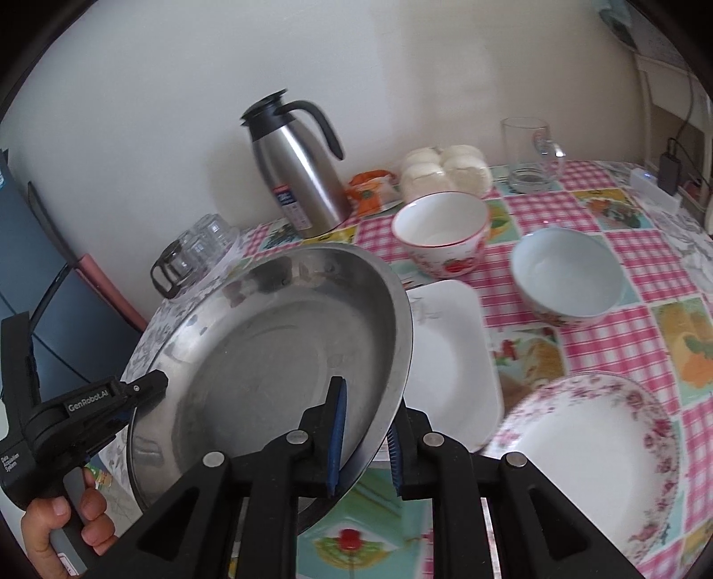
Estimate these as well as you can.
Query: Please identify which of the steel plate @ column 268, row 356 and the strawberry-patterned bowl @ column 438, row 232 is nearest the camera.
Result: The steel plate
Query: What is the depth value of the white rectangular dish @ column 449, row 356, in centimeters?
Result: About 23.8 cm
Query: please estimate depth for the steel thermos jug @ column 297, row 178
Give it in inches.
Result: About 16.2 in
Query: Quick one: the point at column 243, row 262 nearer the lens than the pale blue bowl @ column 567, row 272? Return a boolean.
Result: False
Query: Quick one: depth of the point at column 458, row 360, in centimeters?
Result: About 23.2 cm
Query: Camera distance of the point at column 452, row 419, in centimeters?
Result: About 19.5 cm
